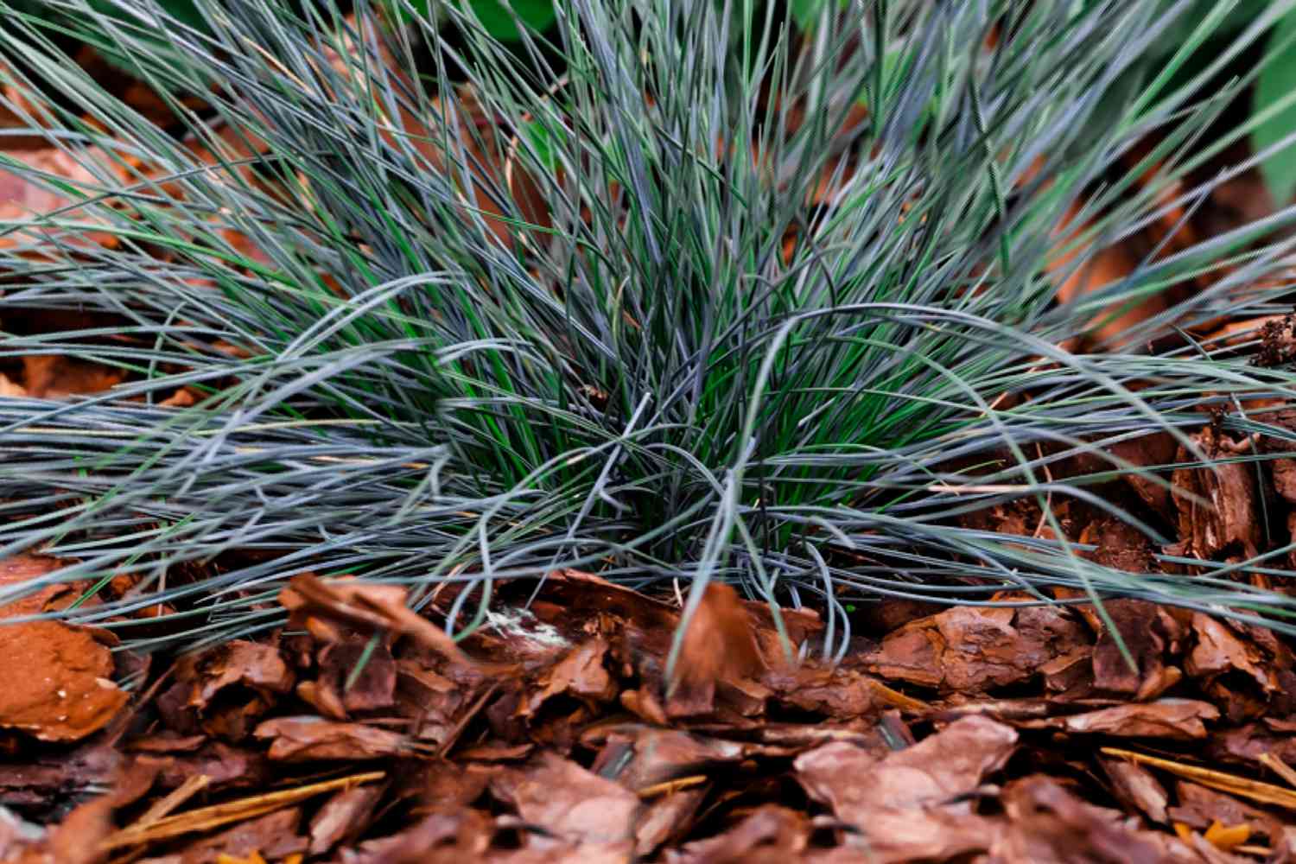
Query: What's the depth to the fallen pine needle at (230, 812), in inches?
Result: About 11.8 inches
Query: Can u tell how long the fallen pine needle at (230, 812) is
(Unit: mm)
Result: About 58 millimetres
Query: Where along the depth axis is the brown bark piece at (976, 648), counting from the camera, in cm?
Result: About 34.9 centimetres
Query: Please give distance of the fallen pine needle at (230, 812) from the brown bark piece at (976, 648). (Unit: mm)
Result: About 170 millimetres
